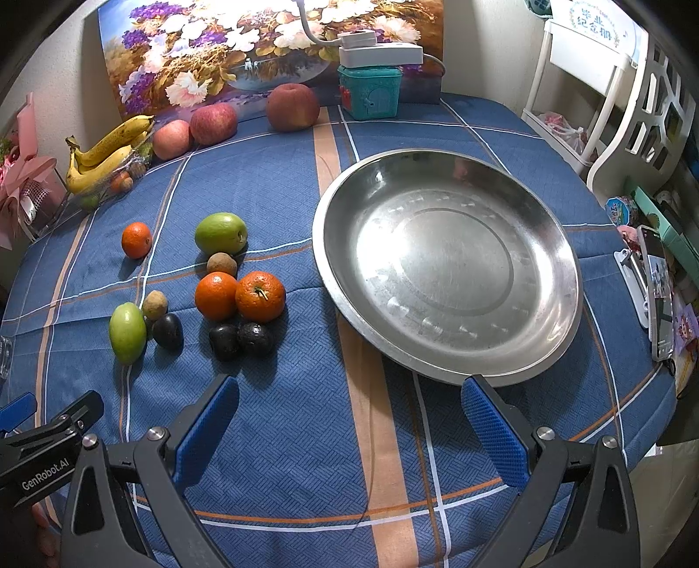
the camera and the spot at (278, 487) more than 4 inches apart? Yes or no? yes
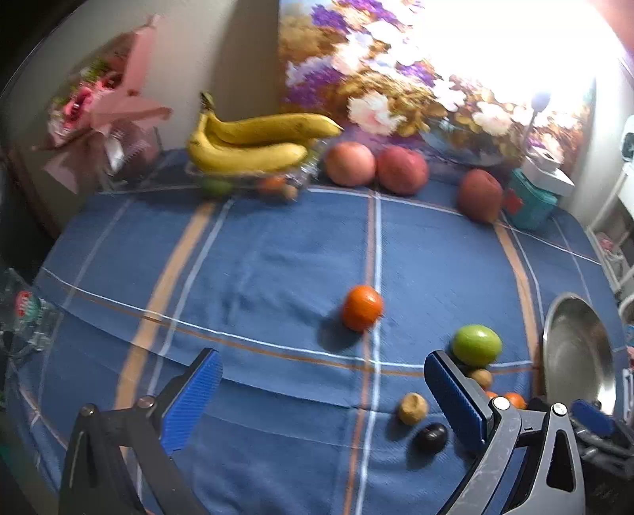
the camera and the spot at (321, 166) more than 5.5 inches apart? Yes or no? yes
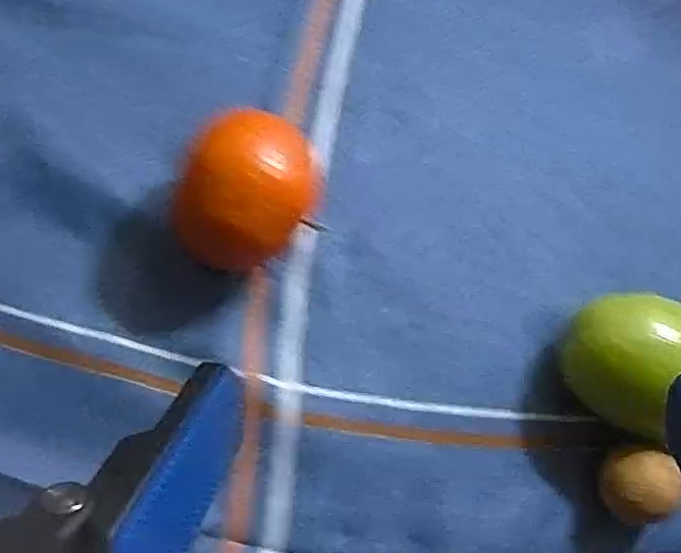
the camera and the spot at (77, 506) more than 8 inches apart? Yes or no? no
